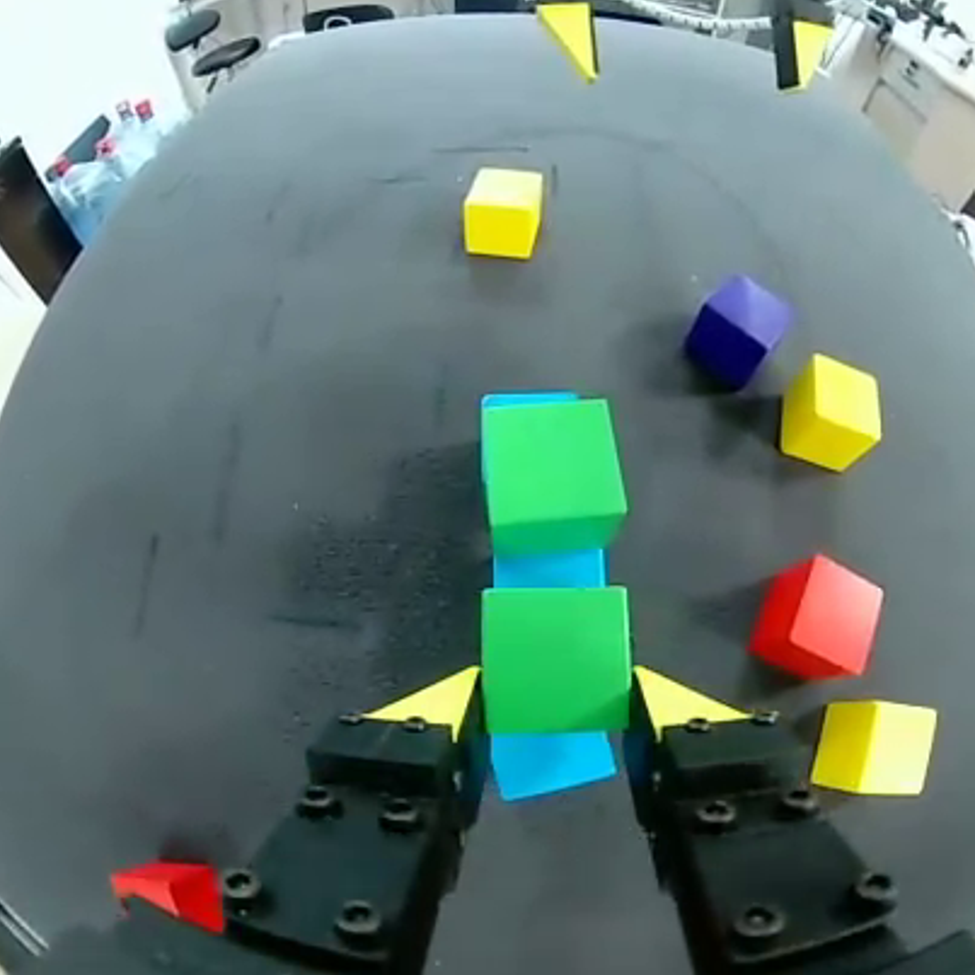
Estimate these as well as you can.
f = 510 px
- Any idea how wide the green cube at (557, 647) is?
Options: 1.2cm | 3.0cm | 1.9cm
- 3.0cm
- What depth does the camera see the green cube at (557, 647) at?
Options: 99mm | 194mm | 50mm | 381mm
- 99mm
